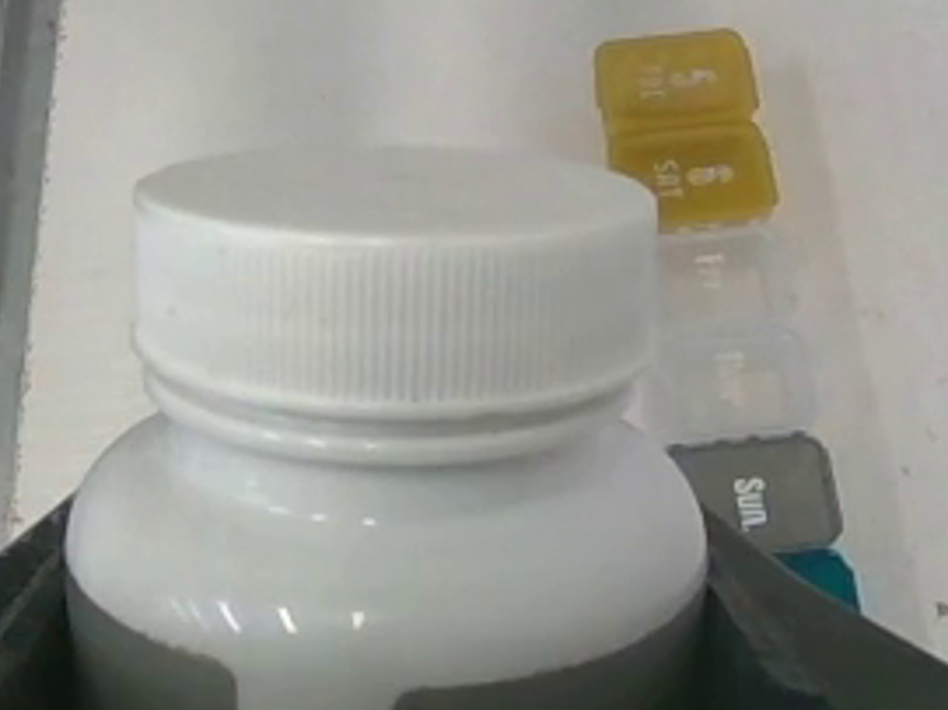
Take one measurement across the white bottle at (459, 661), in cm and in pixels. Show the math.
Physical size ≈ 4.7 cm
Edges: (78, 661), (687, 661)
Size in pixels = 687 − 78 = 609 px
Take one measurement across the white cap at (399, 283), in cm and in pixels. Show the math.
Physical size ≈ 3.9 cm
Edges: (138, 283), (655, 283)
Size in pixels = 655 − 138 = 517 px
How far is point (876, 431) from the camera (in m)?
0.342
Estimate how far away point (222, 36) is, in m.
0.413
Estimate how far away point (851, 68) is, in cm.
38.7
